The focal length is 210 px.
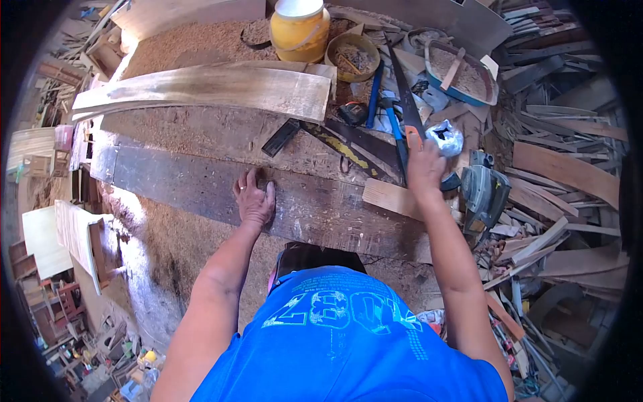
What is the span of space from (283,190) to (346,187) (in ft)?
0.557

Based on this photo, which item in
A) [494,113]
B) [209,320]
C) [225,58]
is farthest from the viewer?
[494,113]

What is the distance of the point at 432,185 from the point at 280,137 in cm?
39.6

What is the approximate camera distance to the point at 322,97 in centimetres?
41.3

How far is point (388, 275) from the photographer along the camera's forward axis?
1313 mm

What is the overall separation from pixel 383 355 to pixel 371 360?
17 mm

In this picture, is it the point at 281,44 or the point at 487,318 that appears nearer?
the point at 487,318

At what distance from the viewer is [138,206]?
1.290 metres

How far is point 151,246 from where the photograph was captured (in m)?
1.352

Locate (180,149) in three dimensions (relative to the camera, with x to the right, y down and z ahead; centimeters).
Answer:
(-46.9, -18.2, 55.1)

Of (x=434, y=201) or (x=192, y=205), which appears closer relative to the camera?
(x=434, y=201)

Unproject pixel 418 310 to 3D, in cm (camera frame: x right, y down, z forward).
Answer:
(74.2, 81.1, 129.6)

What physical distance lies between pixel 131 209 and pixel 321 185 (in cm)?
187.4

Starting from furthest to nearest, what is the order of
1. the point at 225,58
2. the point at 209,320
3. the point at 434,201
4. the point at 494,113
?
the point at 494,113, the point at 225,58, the point at 434,201, the point at 209,320

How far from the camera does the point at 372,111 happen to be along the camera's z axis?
0.524 metres

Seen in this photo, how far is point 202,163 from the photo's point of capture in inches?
21.61

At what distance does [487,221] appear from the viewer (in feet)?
1.454

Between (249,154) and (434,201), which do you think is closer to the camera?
(434,201)

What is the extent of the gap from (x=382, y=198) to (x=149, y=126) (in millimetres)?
880

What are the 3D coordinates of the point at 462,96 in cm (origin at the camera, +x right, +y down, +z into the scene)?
(44.2, -33.4, 46.4)

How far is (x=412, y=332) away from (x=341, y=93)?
61.1 cm

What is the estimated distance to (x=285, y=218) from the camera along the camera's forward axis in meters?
0.555

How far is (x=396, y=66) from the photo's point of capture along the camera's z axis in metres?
0.501
